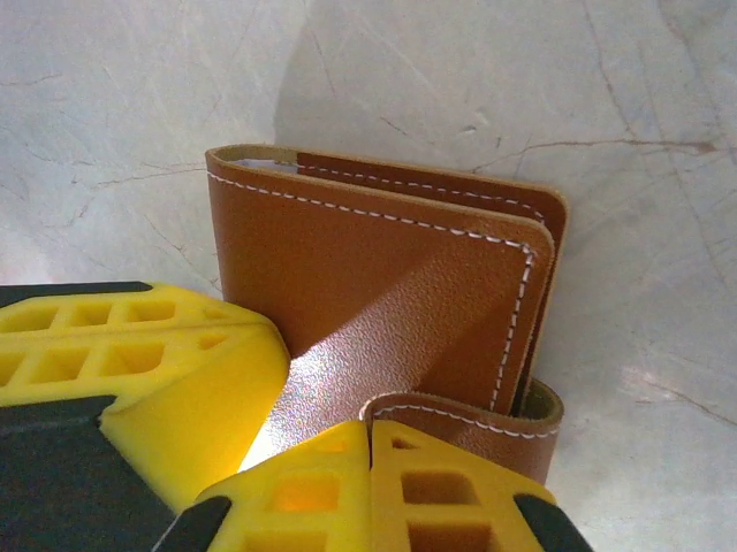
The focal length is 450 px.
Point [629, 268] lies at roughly 8.1 cm from the camera.
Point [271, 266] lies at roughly 9.7 cm from the camera.
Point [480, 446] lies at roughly 8.8 cm from the camera.
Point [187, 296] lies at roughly 10.8 cm from the camera.
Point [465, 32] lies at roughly 7.9 cm from the camera.
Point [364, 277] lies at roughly 8.7 cm from the camera.
